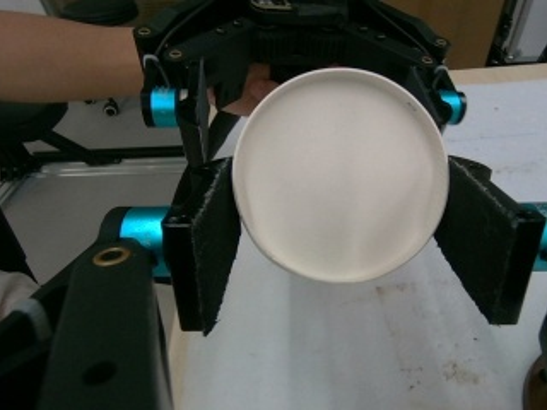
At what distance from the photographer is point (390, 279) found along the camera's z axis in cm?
28.2

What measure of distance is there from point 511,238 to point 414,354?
200 millimetres

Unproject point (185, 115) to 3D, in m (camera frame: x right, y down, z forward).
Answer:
(-0.032, -0.033, 0.141)

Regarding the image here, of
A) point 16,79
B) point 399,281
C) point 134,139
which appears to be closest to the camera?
point 399,281

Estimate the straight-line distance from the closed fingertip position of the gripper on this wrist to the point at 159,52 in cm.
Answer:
11.2

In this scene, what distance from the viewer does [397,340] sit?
0.245 m

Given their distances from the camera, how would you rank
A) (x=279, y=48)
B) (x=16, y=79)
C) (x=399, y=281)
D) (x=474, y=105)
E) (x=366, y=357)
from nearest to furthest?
(x=279, y=48)
(x=366, y=357)
(x=399, y=281)
(x=16, y=79)
(x=474, y=105)

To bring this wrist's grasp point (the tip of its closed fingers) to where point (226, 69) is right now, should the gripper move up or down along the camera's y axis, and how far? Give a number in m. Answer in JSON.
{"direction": "up", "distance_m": 0.069}

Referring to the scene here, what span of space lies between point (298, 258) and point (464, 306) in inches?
8.56

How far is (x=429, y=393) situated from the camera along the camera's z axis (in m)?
0.218

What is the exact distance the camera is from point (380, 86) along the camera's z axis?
9.3 cm

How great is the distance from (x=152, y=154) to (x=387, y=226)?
1.596m

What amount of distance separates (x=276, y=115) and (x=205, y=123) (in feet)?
0.193

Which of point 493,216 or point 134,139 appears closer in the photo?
point 493,216

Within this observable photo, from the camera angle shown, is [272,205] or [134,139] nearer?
[272,205]

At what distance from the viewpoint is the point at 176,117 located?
0.143 meters

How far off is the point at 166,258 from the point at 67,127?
2091 mm

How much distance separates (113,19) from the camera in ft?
5.264

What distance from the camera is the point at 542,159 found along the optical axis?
1.202 feet

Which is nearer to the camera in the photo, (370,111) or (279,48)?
(370,111)

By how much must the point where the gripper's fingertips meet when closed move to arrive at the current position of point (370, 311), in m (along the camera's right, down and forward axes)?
(0.051, 0.071, 0.153)

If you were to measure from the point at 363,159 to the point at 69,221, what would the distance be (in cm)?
149.3

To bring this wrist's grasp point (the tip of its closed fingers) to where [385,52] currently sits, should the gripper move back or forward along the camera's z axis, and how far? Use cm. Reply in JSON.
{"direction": "forward", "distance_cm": 5.9}

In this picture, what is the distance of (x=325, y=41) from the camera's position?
0.592 feet

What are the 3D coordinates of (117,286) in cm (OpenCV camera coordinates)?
(-2.5, 1.3, 6.3)

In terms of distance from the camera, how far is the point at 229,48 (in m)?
0.169

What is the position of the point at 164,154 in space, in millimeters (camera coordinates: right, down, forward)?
(-442, -208, 1578)
